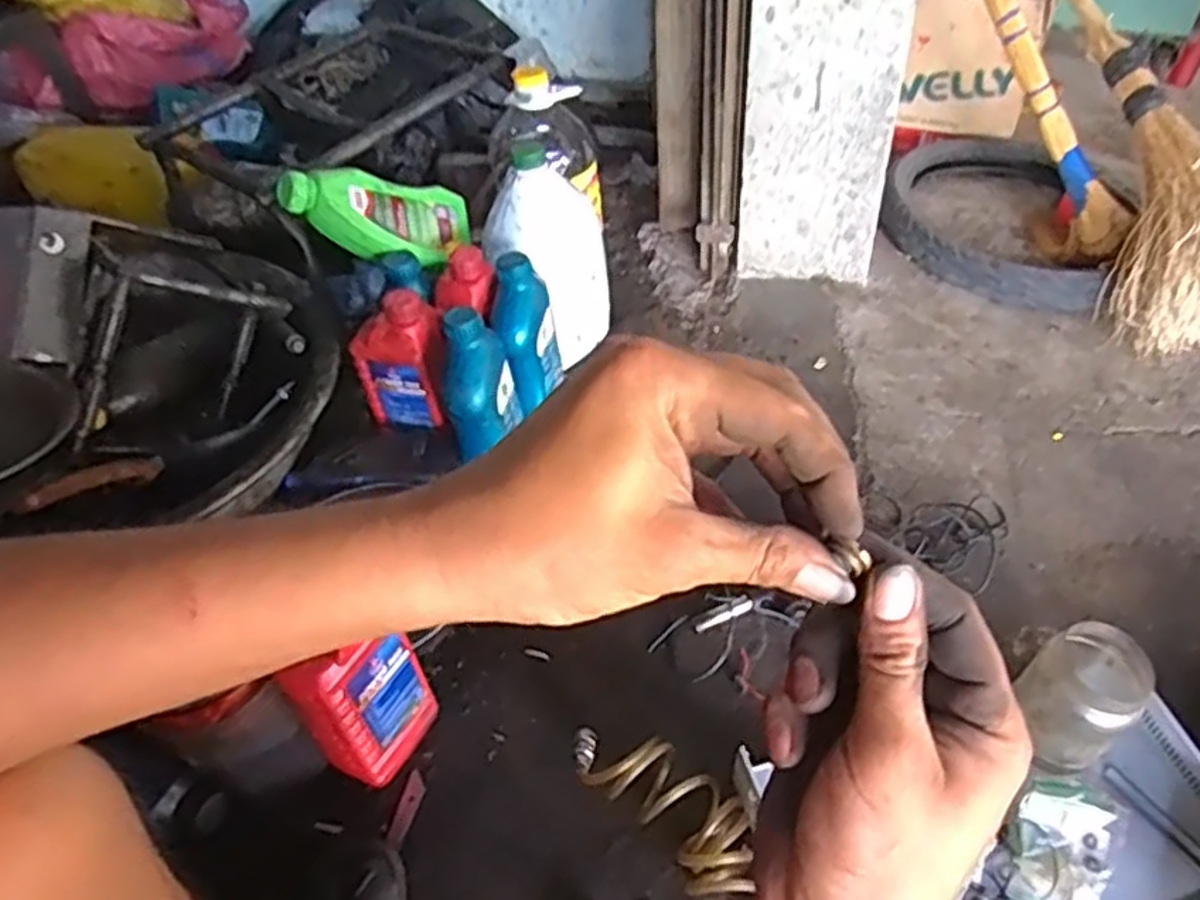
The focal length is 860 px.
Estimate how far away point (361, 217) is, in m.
1.07
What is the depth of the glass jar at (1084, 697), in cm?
82.5
